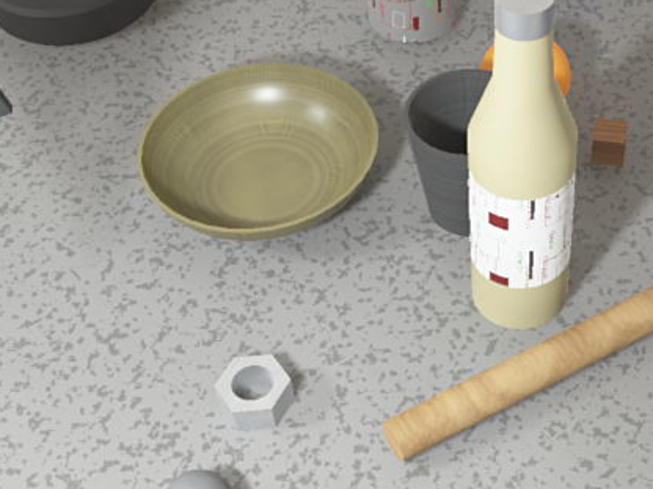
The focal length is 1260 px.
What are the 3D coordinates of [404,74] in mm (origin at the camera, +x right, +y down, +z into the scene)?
(58, -126, 928)

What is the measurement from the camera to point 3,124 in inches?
36.80

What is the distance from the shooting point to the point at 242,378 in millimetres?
746

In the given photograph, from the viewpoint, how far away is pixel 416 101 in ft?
2.592

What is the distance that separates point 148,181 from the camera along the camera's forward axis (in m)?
0.830

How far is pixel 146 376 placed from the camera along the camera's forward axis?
30.29 inches

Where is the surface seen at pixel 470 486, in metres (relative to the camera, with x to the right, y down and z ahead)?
(0.080, 0.135, 0.695)

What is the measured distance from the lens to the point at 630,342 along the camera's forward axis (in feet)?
2.406

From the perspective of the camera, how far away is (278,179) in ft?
2.831

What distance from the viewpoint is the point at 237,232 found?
0.785 m

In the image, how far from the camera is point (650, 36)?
3.045 ft
